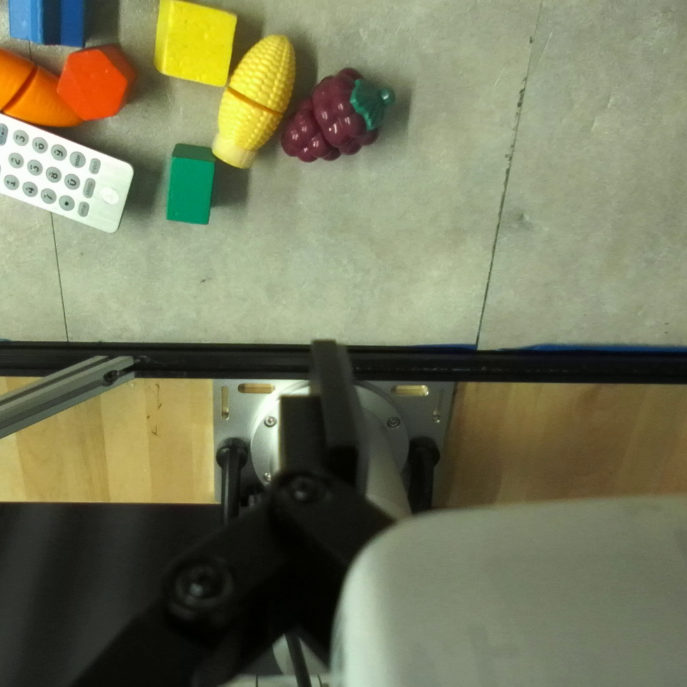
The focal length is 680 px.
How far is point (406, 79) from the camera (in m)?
0.423
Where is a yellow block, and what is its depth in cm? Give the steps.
Position in the image: (195, 29)
Opposite edges: (156, 36), (231, 47)
Size in pixels = sqrt((231 - 156)^2 + (47 - 36)^2) = 76 px
Actual size ≈ 4.5 cm
Depth = focal length * actual size / size in pixels = 680 * 4.5 / 76 = 40.3 cm
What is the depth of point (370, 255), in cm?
47.7
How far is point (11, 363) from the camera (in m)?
0.504
